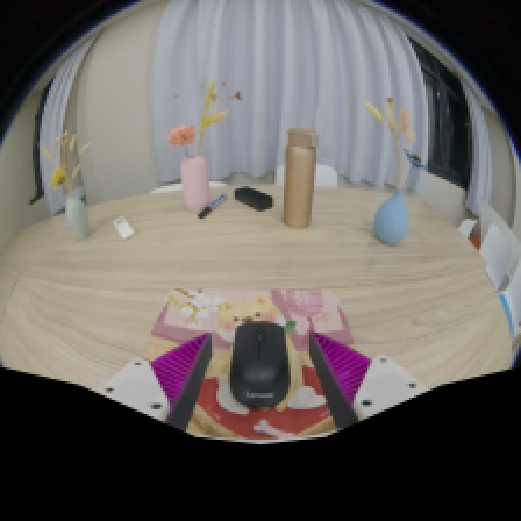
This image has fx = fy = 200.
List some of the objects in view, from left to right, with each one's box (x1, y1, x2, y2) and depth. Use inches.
- small white box: [114, 216, 135, 240], 18.0 in
- pink cartoon mouse pad: [144, 288, 354, 440], 10.0 in
- pink vase: [181, 156, 209, 214], 17.2 in
- black computer mouse: [230, 321, 291, 407], 6.7 in
- black case: [235, 186, 272, 212], 19.8 in
- white chair: [274, 163, 337, 188], 39.9 in
- gold tumbler bottle: [284, 128, 319, 228], 13.0 in
- blue vase: [374, 191, 409, 244], 14.0 in

